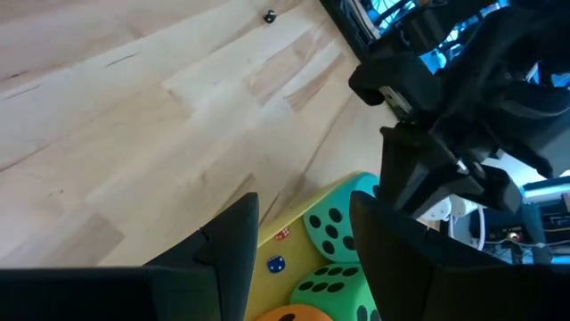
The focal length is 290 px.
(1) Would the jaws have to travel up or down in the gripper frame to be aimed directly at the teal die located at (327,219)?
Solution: down
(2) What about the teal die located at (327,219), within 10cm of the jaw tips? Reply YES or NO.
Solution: NO
